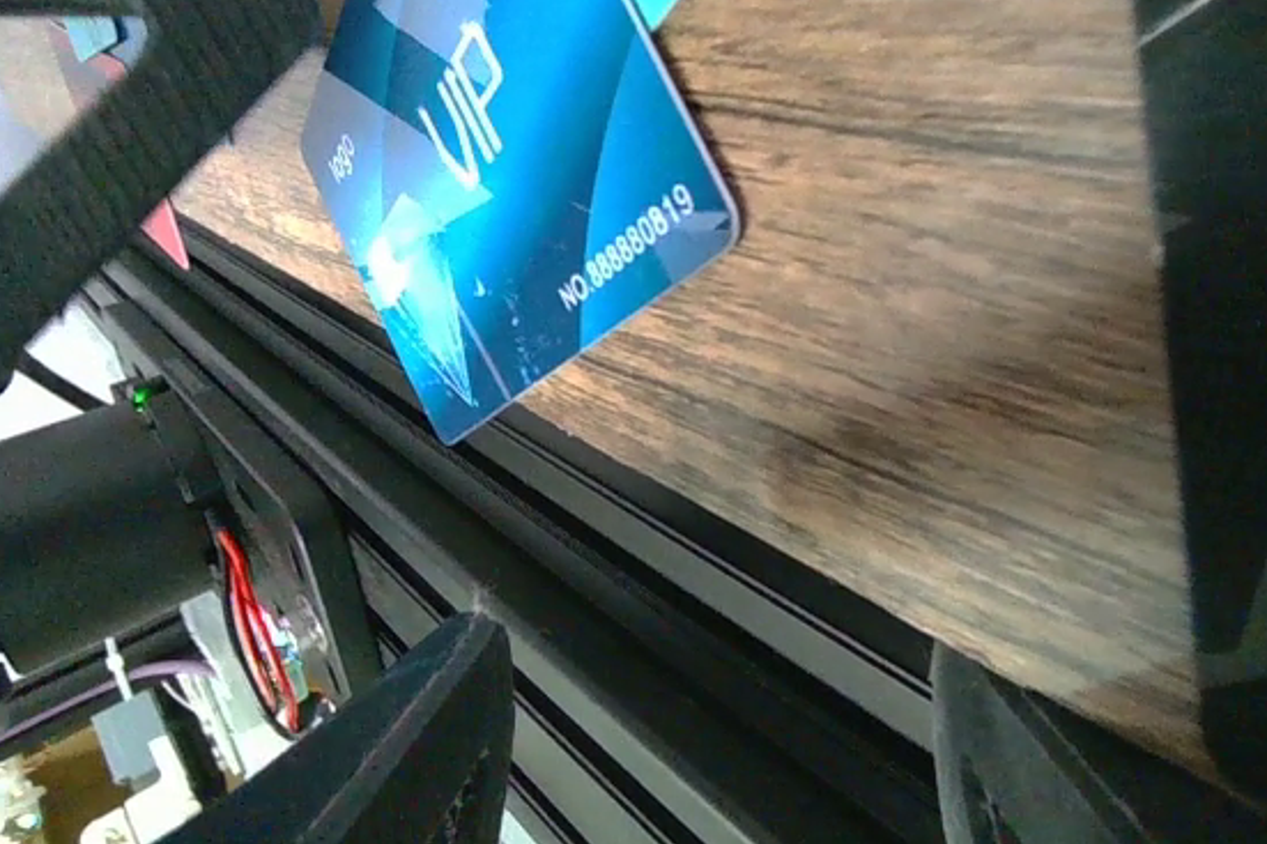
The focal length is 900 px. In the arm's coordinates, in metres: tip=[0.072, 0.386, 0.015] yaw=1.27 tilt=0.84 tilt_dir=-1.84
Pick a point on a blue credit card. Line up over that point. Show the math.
Blue credit card: pixel (507, 152)
Going straight down, the gripper lands at: (737, 661)
Error right in the picture ≈ -0.034 m
Error up in the picture ≈ 0.049 m
Picture right, in the arm's axes = (cos(yaw), sin(yaw)) = (cos(1.27), sin(1.27)) = (0.296, 0.955)
Picture up, in the arm's axes = (-sin(yaw), cos(yaw)) = (-0.955, 0.296)
Move = error right * picture right + error up * picture up = -0.034 * (0.296, 0.955) + 0.049 * (-0.955, 0.296) = (-0.057, -0.018) m
Target = tip + move = (0.072, 0.386) + (-0.057, -0.018) = (0.015, 0.368) m
Distance to move = sqrt((-0.057)^2 + (-0.018)^2) = 0.060 m
Lined up before the move (within 0.02 m)? 0.060 >= 0.02, so no
